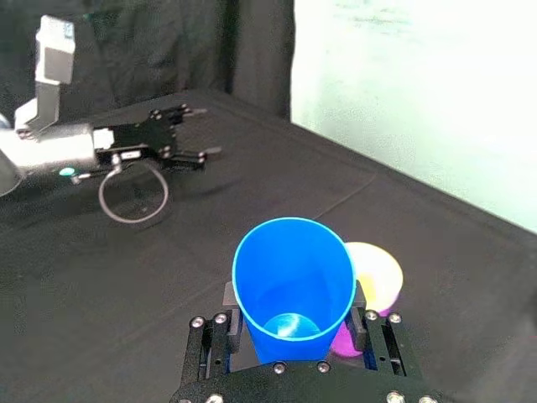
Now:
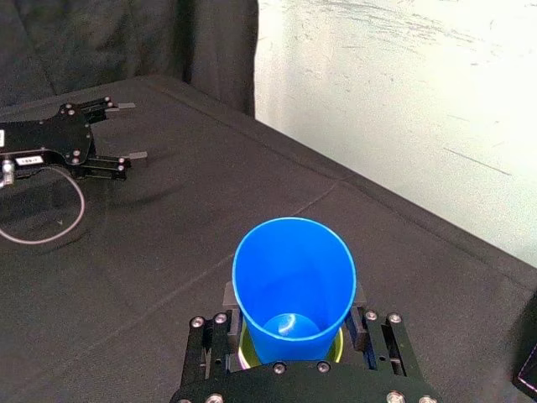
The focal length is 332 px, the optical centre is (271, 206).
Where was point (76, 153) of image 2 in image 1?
[167, 148]
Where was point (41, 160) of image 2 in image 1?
[139, 155]
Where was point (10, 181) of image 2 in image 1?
[118, 171]
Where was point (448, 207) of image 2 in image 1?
[475, 203]
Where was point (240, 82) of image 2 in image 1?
[276, 93]
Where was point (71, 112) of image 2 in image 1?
[159, 117]
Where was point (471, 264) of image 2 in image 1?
[497, 240]
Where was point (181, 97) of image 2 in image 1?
[228, 107]
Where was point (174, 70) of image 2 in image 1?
[218, 83]
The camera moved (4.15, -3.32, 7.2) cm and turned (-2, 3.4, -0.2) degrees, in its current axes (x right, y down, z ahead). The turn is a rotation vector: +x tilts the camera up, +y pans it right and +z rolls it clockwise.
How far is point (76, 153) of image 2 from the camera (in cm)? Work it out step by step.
In image 1: (167, 148)
Lens distortion: small
With the camera's turn undone = (167, 148) rotated by (2, -3.4, 0.2) degrees = (144, 134)
Disparity in x = 144 - 76 = 68 px
Pixels from centre = 144 - 271 = -127 px
Depth = (focal length · move right - pixels from centre · move ahead) / disparity = (332 · 4.15 - (-127) · 7.2) / 68 = (1377.8 - (-914.4)) / 68 = 2292.2 / 68 = 33.7 cm
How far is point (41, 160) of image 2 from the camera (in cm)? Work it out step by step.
In image 1: (139, 155)
Lens distortion: small
With the camera's turn undone = (139, 155) rotated by (2, -3.4, 0.2) degrees = (115, 141)
Disparity in x = 115 - 41 = 74 px
Pixels from centre = 115 - 271 = -156 px
Depth = (focal length · move right - pixels from centre · move ahead) / disparity = (332 · 4.15 - (-156) · 7.2) / 74 = (1377.8 - (-1123.2)) / 74 = 2501 / 74 = 33.8 cm
